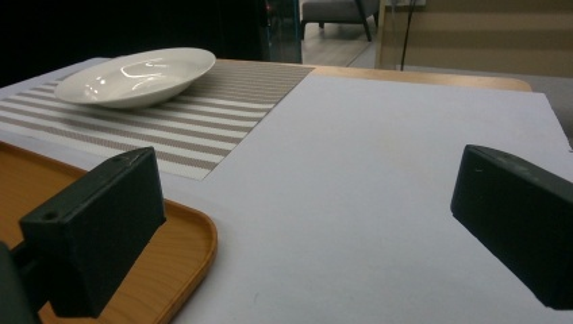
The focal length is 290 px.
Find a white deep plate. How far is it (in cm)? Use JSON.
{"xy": [134, 81], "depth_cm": 45.8}
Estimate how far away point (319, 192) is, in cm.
22.9
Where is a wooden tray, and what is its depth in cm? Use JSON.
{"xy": [169, 269], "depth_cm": 17.5}
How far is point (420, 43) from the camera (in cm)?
136.7
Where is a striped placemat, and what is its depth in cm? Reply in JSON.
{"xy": [196, 126], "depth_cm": 33.6}
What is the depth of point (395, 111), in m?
0.33
